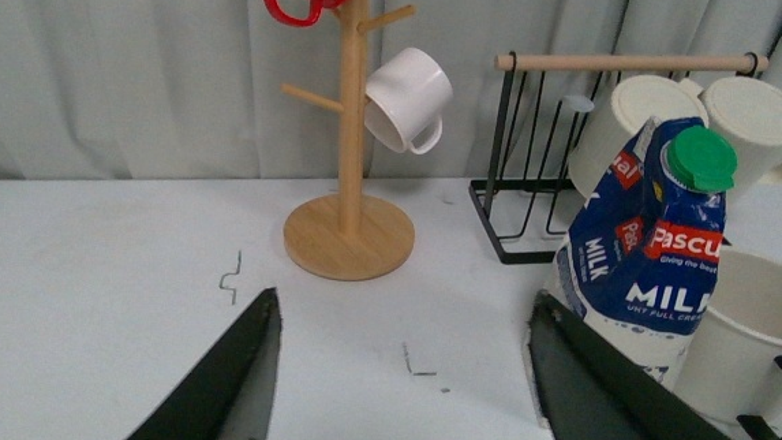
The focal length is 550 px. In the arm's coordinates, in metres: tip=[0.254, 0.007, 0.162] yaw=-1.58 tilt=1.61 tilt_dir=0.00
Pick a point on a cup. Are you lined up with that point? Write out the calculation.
Cup: at (741, 340)
Spot straight below the gripper: below the picture
Error right in the picture ~ 0.235 m
Error up in the picture ~ 0.161 m
Picture right, in the arm's axes = (cos(yaw), sin(yaw)) = (cos(-1.58), sin(-1.58)) = (-0.009, -1.000)
Picture up, in the arm's axes = (-sin(yaw), cos(yaw)) = (1.000, -0.009)
Move = error right * picture right + error up * picture up = 0.235 * (-0.009, -1.000) + 0.161 * (1.000, -0.009) = (0.159, -0.236) m
Goal = tip + move = (0.254, 0.007) + (0.159, -0.236) = (0.413, -0.229) m
Distance to move = sqrt(0.159**2 + (-0.236)**2) = 0.285 m
Lined up (within 0.02 m)? 0.285 >= 0.02, so no
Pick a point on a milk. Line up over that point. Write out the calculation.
Milk: at (653, 260)
Spot straight below the gripper: below the picture
Error right in the picture ~ 0.145 m
Error up in the picture ~ 0.136 m
Picture right, in the arm's axes = (cos(yaw), sin(yaw)) = (cos(-1.58), sin(-1.58)) = (-0.009, -1.000)
Picture up, in the arm's axes = (-sin(yaw), cos(yaw)) = (1.000, -0.009)
Move = error right * picture right + error up * picture up = 0.145 * (-0.009, -1.000) + 0.136 * (1.000, -0.009) = (0.135, -0.146) m
Goal = tip + move = (0.254, 0.007) + (0.135, -0.146) = (0.389, -0.139) m
Distance to move = sqrt(0.135**2 + (-0.146)**2) = 0.199 m
Lined up to begin with (within 0.02 m)? 0.199 >= 0.02, so no
